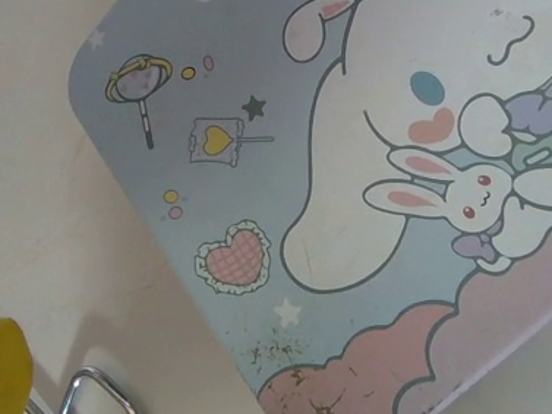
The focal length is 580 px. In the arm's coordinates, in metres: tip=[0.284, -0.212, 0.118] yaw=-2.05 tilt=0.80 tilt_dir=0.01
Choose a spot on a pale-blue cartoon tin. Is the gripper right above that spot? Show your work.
Pale-blue cartoon tin: pixel (422, 75)
Where the gripper would land: (371, 326)
Gap right in the picture: about 0.014 m
Gap up in the picture: about 0.050 m
Picture right, in the arm's axes = (cos(yaw), sin(yaw)) = (cos(-2.05), sin(-2.05)) = (-0.461, -0.887)
Picture up, in the arm's axes = (-sin(yaw), cos(yaw)) = (0.887, -0.461)
Move = gap right * picture right + gap up * picture up = 0.014 * (-0.461, -0.887) + 0.050 * (0.887, -0.461) = (0.038, -0.035) m
New position = tip + move = (0.284, -0.212) + (0.038, -0.035) = (0.322, -0.247) m
Distance to move = sqrt(0.038^2 + (-0.035)^2) = 0.052 m
Lined up (within 0.02 m)? 0.052 >= 0.02, so no
